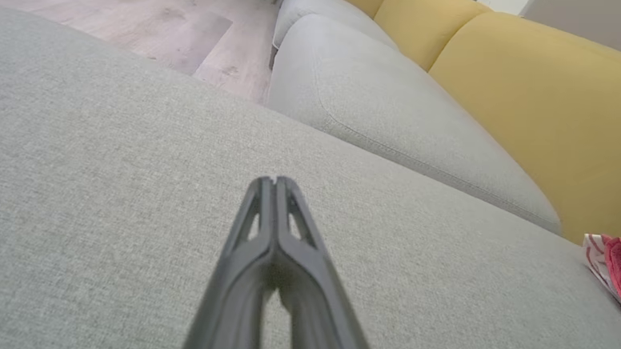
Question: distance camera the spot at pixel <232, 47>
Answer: 1814 millimeters.

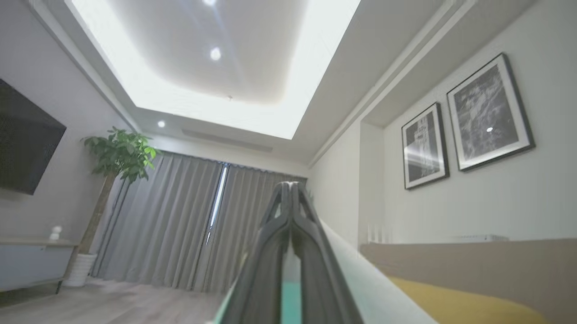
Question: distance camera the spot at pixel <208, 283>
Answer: 3214 millimeters.

